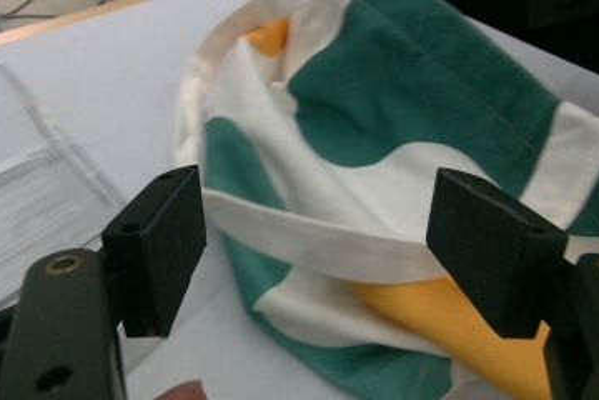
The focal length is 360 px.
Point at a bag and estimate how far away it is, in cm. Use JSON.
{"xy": [348, 95], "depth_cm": 24.7}
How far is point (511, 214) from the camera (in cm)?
7.8
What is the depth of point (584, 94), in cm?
38.4
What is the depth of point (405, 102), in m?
0.232
